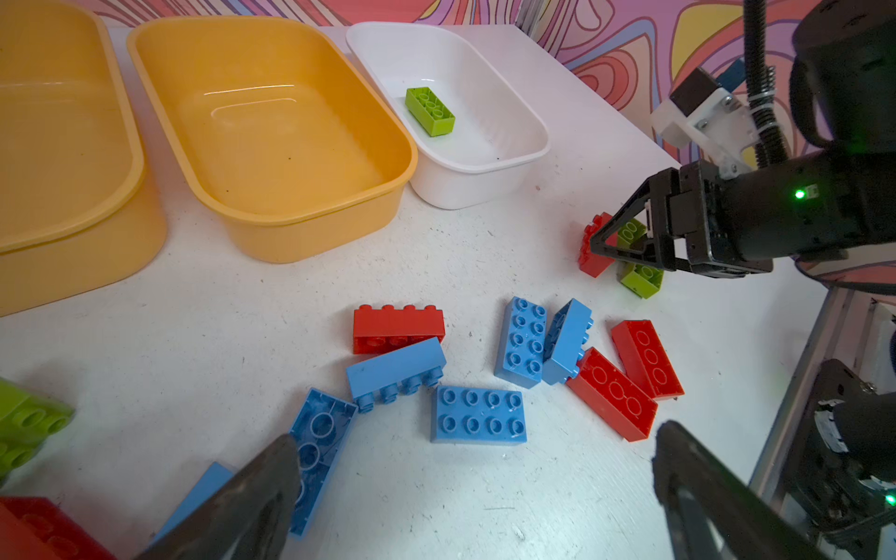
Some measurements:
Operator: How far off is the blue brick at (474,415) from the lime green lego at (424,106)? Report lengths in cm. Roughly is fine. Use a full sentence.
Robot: Measured in 3D, the distance from the lime green lego at (424,106) to the blue brick at (474,415) is 34 centimetres.
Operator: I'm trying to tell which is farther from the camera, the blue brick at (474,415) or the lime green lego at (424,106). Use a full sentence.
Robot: Between the blue brick at (474,415) and the lime green lego at (424,106), the more distant from the lens is the lime green lego.
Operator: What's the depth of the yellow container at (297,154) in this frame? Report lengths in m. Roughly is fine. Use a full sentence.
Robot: The camera is separated from the yellow container at (297,154) by 0.31 metres.
